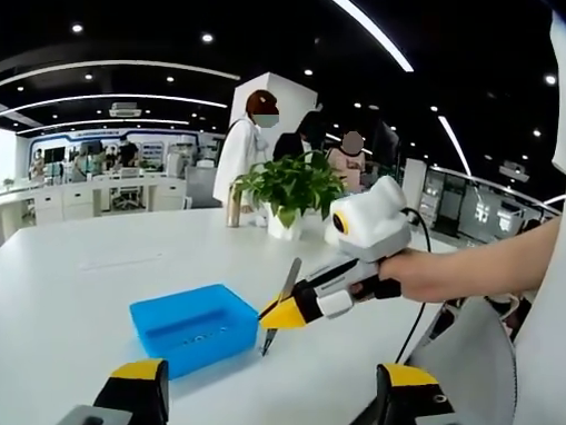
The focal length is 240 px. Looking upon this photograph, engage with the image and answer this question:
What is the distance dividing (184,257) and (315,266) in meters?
0.371

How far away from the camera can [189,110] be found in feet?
16.823

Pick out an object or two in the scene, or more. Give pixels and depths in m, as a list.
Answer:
- potted plant (289, 190): 0.716 m

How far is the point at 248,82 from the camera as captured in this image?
3.390 meters

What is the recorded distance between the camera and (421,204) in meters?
5.180

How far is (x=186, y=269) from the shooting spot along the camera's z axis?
522 millimetres

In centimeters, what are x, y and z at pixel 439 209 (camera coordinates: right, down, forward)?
(387.0, -22.7, 488.9)

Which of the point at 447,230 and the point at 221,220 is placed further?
the point at 447,230

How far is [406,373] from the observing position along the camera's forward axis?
78 millimetres

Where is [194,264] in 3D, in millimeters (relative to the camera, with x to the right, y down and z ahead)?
(-228, 128, 559)

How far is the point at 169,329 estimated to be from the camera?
29.8 centimetres

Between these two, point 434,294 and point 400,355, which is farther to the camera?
point 400,355

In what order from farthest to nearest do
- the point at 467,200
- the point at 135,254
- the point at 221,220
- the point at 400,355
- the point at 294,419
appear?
the point at 467,200
the point at 221,220
the point at 135,254
the point at 400,355
the point at 294,419

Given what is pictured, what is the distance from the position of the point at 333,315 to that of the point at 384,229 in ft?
0.332

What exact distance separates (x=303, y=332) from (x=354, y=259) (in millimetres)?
188

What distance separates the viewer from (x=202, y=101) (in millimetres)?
4531

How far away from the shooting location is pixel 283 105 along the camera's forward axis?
10.812 feet

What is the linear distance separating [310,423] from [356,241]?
0.214 m
